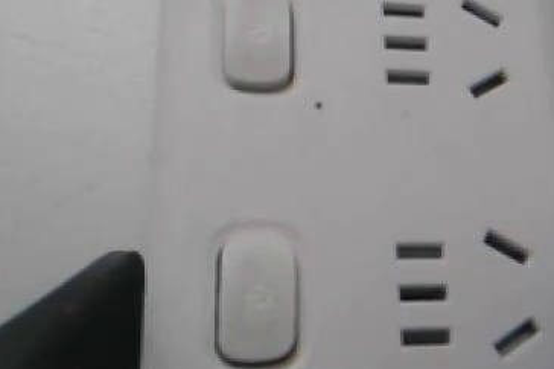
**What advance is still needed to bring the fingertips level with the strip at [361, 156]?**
0.7 cm.

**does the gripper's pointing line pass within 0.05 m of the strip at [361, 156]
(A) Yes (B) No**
A

